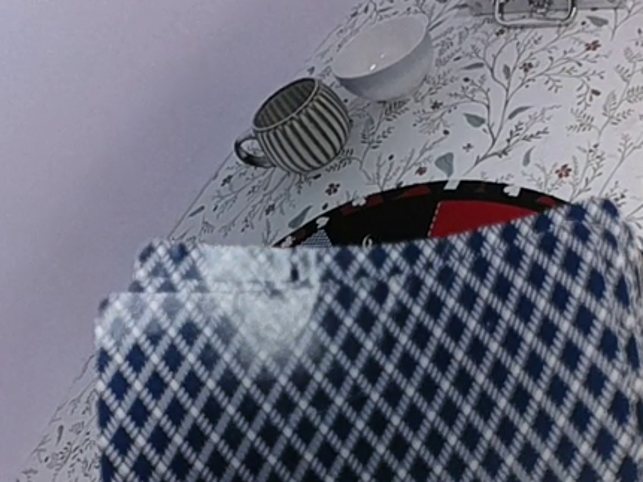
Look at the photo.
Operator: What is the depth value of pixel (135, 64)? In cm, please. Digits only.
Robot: 58.7
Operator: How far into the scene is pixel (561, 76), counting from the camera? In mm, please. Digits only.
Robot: 444
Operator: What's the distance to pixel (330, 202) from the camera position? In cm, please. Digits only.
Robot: 51.4
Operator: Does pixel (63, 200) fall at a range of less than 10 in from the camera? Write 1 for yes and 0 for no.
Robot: 0
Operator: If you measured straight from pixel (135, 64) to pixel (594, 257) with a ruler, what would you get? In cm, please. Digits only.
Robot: 63.9
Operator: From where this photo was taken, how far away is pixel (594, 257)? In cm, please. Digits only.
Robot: 4.9
